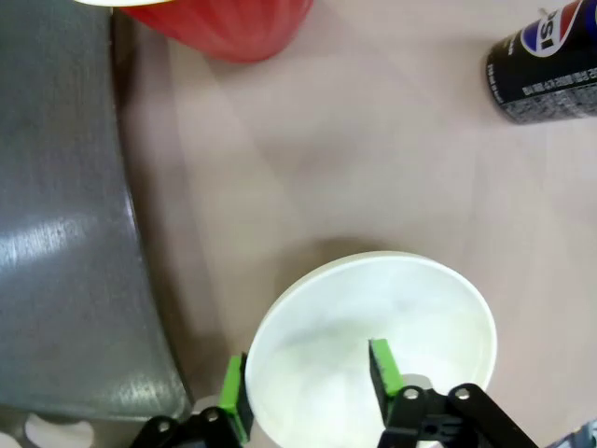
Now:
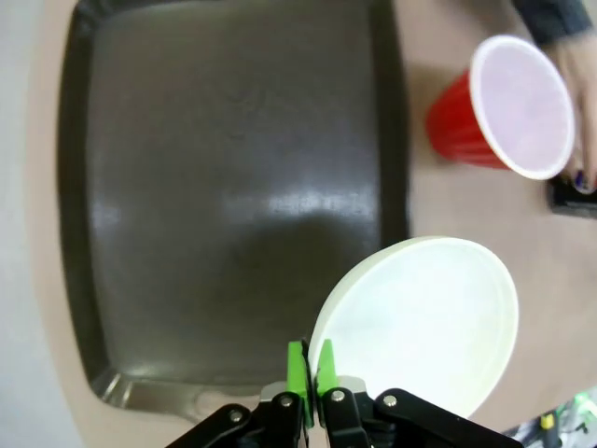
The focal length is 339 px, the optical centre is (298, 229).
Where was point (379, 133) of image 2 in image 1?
[105, 64]
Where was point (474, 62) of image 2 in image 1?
out of view
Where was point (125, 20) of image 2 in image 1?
out of view
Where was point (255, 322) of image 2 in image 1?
[37, 342]
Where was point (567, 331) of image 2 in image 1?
[576, 332]
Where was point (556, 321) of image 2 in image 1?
[551, 320]
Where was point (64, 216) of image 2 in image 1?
out of view
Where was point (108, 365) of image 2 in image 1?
out of view
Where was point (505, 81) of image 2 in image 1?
out of view
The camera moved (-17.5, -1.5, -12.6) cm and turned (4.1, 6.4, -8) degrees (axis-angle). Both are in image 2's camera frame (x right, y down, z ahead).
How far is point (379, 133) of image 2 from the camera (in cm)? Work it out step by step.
In image 1: (105, 64)
Lens distortion: too large to triangulate
Depth by eye: about 26.8 cm
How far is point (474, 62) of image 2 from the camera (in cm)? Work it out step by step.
In image 1: out of view, so can't triangulate
Depth by eye: about 17.0 cm
